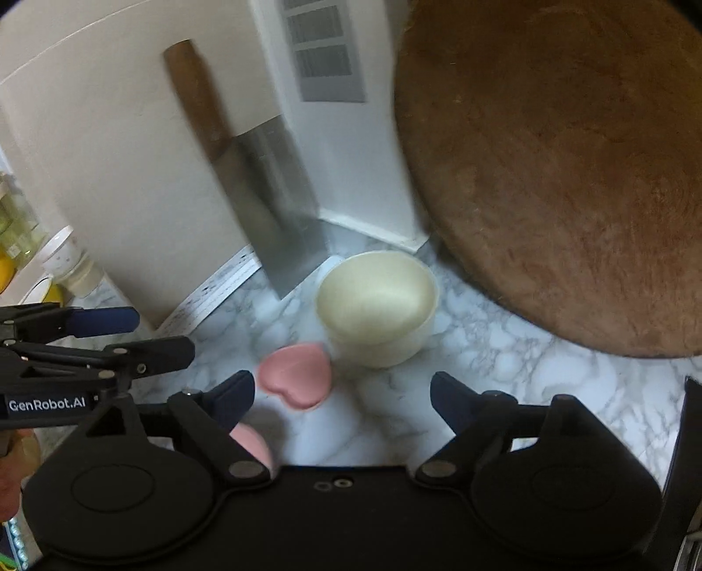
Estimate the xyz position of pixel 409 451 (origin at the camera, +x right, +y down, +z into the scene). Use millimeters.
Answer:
(55, 131, 255)

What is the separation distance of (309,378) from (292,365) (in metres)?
0.03

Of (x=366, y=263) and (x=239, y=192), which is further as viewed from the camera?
(x=366, y=263)

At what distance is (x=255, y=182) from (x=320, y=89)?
4.49 inches

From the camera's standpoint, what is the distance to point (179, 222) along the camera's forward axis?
11.03 inches

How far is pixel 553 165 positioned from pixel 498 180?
0.152 ft

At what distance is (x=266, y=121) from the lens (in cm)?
28.4

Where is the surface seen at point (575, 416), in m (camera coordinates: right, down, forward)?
(0.067, 0.034, 0.073)

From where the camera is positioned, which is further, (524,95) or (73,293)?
(73,293)

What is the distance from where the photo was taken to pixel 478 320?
1.072 feet

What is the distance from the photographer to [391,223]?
1.125 feet

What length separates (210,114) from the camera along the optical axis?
0.769ft

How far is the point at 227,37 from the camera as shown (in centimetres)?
21.9

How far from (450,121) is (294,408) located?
0.28 meters

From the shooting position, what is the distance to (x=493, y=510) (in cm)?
4.3

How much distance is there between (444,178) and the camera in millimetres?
238

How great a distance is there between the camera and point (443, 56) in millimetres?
158

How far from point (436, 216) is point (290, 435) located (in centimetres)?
24.0

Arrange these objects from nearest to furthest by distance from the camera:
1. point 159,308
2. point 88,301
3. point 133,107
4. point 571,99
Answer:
point 571,99, point 133,107, point 159,308, point 88,301

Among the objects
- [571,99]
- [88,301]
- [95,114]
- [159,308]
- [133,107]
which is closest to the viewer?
[571,99]

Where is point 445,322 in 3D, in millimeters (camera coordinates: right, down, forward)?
(106, 25, 334)

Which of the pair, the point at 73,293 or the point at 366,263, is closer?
the point at 366,263

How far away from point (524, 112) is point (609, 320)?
0.20 m
